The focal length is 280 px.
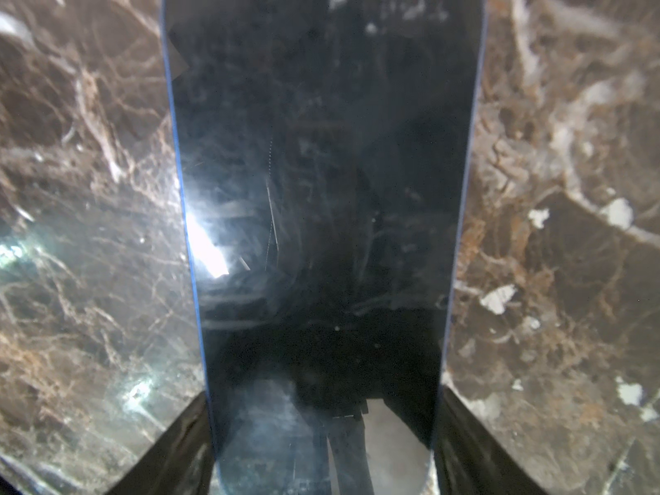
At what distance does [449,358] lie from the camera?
0.09m

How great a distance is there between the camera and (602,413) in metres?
0.10

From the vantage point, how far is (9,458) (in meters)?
0.10

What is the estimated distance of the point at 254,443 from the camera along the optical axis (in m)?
0.09

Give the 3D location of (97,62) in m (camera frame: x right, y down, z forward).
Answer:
(-0.057, -0.043, 0.067)

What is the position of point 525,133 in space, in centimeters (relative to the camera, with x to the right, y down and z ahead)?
(5.2, -2.8, 7.4)

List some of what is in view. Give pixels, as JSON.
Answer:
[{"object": "dark phone", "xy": [324, 193]}]

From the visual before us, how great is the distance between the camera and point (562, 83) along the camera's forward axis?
0.232 ft

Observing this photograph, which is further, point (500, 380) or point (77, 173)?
point (500, 380)

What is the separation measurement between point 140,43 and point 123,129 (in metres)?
0.02

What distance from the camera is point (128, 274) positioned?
83 millimetres

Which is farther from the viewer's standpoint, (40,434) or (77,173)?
(40,434)

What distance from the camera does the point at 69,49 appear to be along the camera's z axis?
0.07m

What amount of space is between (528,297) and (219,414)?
101 millimetres

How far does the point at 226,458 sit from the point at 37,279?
7.8 centimetres

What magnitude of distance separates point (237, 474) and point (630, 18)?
0.523 ft

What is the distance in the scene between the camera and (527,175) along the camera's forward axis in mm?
77
